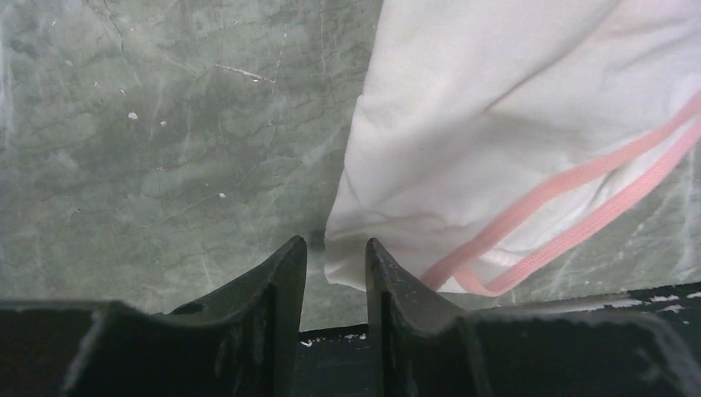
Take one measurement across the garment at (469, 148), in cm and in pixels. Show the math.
Physical size ≈ 14.5 cm
Edges: (347, 148), (691, 148)
Apparent size = 691 − 347 = 344 px
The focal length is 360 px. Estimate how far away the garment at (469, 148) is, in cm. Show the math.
Depth = focal length × physical size ÷ apparent size = 360 × 14.5 ÷ 344 = 15.2 cm
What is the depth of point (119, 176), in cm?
14.5
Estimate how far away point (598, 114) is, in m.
0.136
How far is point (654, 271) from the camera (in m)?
0.185
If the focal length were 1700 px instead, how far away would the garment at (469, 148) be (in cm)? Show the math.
Depth = focal length × physical size ÷ apparent size = 1700 × 14.5 ÷ 344 = 71.7 cm
